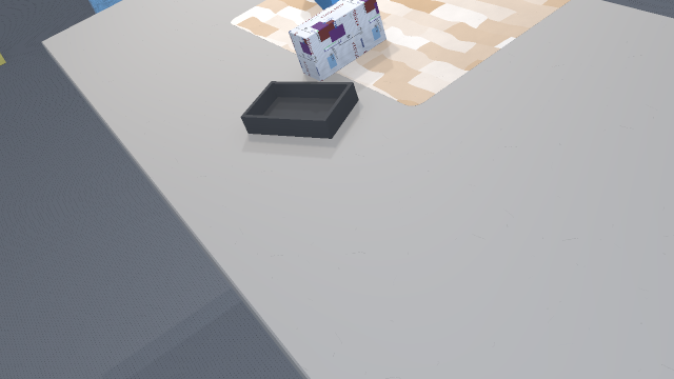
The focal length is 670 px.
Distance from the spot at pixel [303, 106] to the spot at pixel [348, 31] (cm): 12.9
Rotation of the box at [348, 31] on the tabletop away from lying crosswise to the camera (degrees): 37
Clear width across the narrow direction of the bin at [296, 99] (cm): 7.0
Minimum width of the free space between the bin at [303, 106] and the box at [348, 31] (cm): 3.8
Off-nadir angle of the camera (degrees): 52
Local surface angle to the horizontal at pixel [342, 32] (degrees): 90
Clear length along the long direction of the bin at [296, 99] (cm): 11.8
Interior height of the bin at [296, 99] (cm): 2.2
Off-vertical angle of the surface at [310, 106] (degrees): 90
